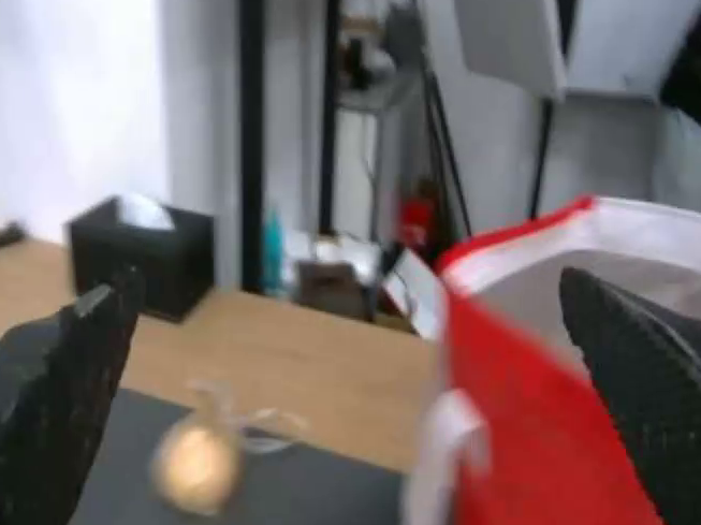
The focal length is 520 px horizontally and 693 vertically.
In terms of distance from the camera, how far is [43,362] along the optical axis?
83 millimetres

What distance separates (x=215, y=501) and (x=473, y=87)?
8.339 ft

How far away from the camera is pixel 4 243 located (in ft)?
3.00

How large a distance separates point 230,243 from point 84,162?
0.31 meters

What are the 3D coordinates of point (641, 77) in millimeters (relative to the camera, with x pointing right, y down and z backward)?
(1303, -620, -2429)

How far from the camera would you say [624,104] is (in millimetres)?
2575

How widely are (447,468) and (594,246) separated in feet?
0.61

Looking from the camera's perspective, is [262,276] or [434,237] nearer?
[262,276]

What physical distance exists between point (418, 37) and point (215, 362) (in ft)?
7.01

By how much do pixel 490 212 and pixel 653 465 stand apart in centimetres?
292.4

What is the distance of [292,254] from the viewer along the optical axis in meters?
1.25

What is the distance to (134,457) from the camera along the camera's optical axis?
0.56 meters

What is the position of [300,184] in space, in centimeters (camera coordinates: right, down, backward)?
(-14.8, -16.9, -151.4)

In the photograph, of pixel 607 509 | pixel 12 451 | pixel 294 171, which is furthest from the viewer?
pixel 294 171

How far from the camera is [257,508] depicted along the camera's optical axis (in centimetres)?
52.4

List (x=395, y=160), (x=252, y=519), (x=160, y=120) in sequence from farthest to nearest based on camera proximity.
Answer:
(x=395, y=160) > (x=160, y=120) > (x=252, y=519)

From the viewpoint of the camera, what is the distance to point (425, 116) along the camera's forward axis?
269.8cm

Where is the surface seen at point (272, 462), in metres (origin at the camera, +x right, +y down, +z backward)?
(-0.088, 0.169, -0.575)

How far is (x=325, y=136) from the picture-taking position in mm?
1479

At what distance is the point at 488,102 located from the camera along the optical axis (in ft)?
9.09

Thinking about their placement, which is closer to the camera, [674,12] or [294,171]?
[294,171]

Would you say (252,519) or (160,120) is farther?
(160,120)

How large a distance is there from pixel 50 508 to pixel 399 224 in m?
2.60
